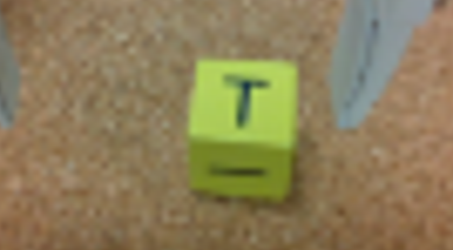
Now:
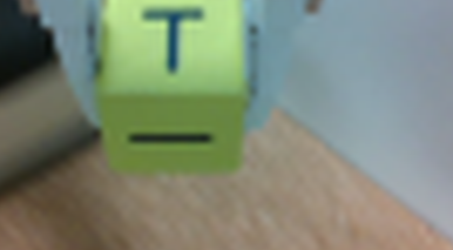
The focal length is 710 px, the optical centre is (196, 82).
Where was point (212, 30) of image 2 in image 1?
moved
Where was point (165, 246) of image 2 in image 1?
out of view
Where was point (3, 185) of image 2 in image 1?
out of view
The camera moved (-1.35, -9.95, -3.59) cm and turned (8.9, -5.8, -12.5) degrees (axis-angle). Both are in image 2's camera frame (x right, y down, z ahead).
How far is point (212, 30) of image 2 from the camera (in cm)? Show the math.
Match in image 1: it moved, so can't triangulate
Depth: about 17.5 cm
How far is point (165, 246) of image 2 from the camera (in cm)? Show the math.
Match in image 1: out of view, so can't triangulate
Depth: about 37.0 cm
